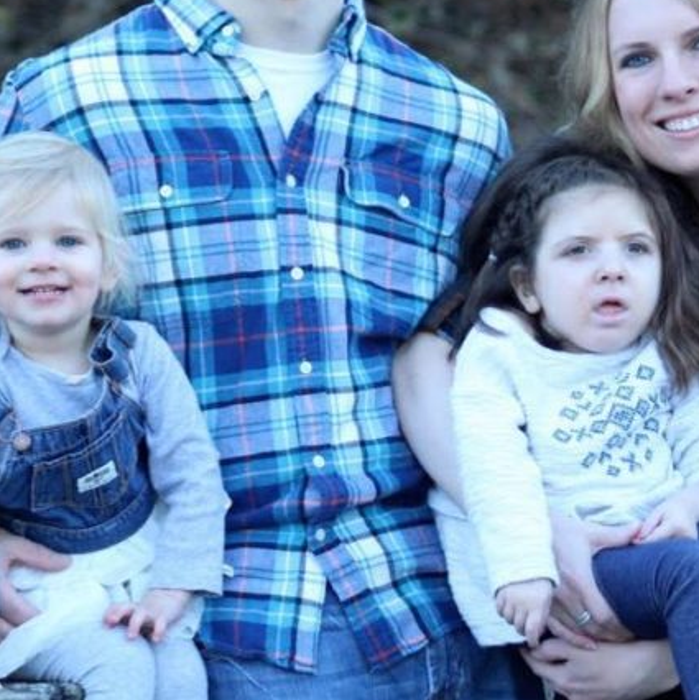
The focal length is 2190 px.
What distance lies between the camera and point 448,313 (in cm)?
353

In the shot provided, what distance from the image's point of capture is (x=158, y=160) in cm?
345

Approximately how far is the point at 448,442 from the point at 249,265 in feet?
1.37

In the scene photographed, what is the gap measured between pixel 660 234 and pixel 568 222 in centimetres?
14

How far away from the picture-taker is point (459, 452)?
10.9ft

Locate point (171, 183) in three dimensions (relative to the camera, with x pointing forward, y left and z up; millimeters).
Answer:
(3443, 279, 263)

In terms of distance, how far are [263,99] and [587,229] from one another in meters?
0.58

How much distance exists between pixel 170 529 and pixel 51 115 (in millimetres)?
715

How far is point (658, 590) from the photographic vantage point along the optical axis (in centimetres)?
314

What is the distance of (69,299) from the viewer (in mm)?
3216

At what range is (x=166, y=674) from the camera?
10.4 ft

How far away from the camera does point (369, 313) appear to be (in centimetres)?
351

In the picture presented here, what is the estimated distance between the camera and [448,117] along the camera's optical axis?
3723mm

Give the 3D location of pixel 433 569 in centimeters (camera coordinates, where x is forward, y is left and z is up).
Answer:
(348, -13, -35)

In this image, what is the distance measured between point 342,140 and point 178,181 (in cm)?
29

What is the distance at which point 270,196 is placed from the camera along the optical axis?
11.4 feet

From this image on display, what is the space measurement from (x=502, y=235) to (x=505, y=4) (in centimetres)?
823

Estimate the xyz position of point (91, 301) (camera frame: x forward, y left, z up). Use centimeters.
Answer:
(324, 38, 7)
